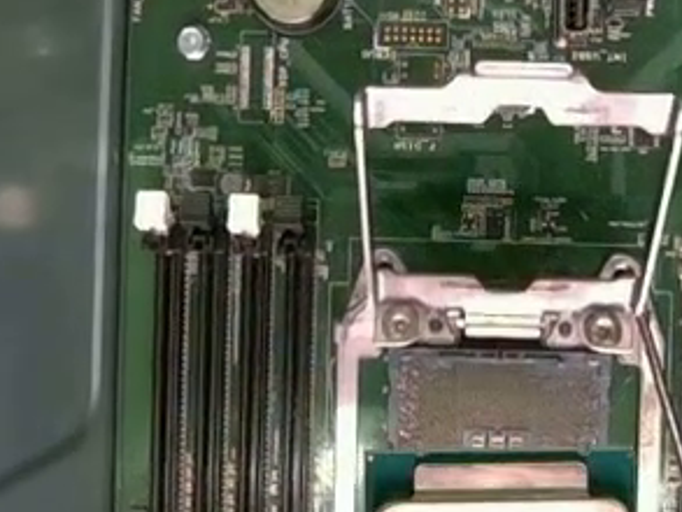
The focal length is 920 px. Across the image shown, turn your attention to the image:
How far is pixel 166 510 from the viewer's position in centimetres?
22.5

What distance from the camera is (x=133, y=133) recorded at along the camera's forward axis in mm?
225

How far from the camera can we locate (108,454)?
22.9 centimetres

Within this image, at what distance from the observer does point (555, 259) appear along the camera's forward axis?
0.696 feet

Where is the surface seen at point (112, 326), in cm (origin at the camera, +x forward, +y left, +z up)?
(22.6, 5.3, -1.6)

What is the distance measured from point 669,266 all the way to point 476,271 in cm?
4.5

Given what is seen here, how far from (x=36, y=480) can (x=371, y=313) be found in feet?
0.255

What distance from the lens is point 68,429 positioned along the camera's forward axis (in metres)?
0.209

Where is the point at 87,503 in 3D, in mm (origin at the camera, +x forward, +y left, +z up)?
(221, 57, -56)

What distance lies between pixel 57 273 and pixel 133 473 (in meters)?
0.056

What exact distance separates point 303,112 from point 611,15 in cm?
7.6

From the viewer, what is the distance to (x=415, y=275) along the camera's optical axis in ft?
0.692

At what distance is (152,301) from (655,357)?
0.386 feet

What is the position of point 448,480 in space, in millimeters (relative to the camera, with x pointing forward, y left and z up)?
(151, -18, -36)

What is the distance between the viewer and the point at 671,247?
0.207 m

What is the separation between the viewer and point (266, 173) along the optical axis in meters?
0.221

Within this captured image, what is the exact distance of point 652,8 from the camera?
8.11 inches

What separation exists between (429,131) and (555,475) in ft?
0.305
